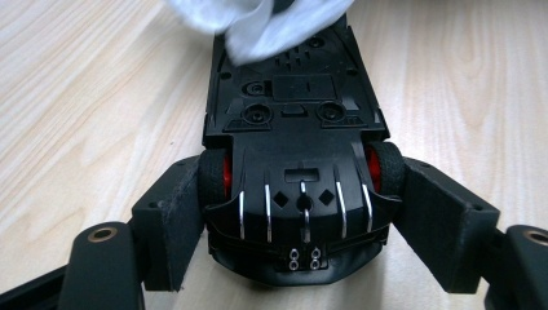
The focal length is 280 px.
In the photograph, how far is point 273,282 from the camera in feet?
0.27

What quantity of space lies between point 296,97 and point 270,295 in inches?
2.90

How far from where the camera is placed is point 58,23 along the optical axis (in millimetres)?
189

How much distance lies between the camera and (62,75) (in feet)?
0.54

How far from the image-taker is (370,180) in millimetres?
79

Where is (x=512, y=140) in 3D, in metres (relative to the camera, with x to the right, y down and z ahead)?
(0.120, -0.008, 0.140)

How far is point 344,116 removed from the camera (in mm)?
92

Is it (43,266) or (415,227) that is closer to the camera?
(415,227)

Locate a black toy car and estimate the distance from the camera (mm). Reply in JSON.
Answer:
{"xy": [297, 160], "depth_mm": 82}

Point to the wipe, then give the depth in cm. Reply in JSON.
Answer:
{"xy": [259, 22], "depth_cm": 12.0}

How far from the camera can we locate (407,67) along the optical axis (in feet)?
0.55

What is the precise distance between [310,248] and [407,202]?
32 millimetres

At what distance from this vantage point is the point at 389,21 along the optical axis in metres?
0.19

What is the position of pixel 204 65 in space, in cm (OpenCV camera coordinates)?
(-4.1, -5.4, 16.7)

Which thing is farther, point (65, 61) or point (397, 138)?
point (65, 61)

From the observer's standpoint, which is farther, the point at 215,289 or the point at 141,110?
the point at 141,110

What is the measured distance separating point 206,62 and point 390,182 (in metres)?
0.13

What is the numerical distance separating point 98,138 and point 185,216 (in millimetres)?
97

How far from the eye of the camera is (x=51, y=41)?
0.589ft
